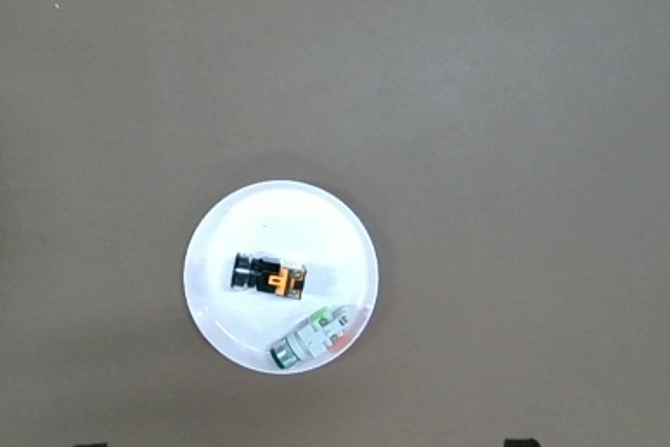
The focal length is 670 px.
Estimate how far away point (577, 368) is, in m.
0.67
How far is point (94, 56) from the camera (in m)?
0.64
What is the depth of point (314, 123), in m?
0.65
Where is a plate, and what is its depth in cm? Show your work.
Position in the image: (295, 224)
Endpoints: (184, 277), (378, 277)
Size in pixels = 378 - 184 = 194 px
Real size ≈ 18.6 cm
Depth = focal length · real size / size in pixels = 670 · 18.6 / 194 = 64.2 cm
